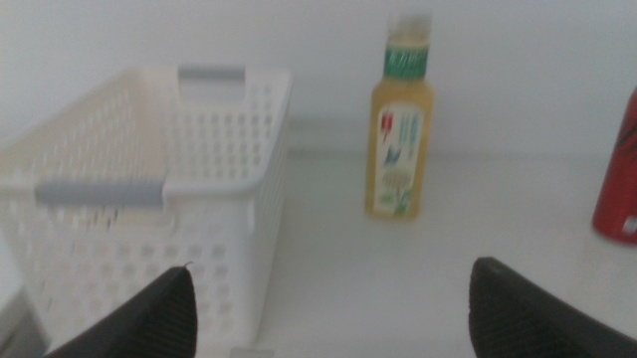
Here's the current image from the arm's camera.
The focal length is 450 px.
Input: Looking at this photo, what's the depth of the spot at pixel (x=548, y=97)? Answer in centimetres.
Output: ~59.9 cm
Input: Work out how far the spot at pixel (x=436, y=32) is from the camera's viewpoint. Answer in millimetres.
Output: ~561 mm
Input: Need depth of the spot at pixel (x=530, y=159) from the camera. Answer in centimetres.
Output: ~61.6 cm
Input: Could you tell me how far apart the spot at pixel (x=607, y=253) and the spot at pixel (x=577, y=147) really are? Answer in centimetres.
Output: ~24.5 cm
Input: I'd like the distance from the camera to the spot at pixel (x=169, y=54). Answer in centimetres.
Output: ~58.1 cm
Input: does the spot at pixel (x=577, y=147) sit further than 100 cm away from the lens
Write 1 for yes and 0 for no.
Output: 0
